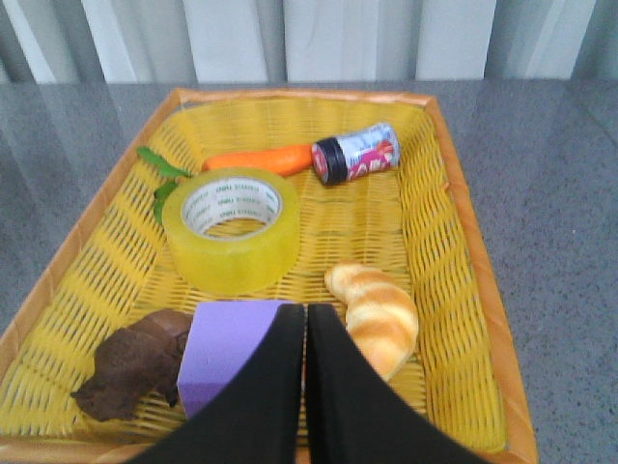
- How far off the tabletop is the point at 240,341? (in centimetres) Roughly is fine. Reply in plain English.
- Relative to the tabletop, the height of the point at 240,341 is 7 centimetres.
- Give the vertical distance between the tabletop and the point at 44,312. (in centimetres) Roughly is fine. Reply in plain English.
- Measured up from the tabletop, the point at 44,312 is at 7 centimetres.
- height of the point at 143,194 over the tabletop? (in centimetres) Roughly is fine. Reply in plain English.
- The point at 143,194 is 5 centimetres above the tabletop.
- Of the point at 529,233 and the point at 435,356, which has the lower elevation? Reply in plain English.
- The one that's lower is the point at 529,233.
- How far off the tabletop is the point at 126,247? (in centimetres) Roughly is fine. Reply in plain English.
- The point at 126,247 is 4 centimetres above the tabletop.
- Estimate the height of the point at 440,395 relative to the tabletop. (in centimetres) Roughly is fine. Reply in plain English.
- Relative to the tabletop, the height of the point at 440,395 is 3 centimetres.
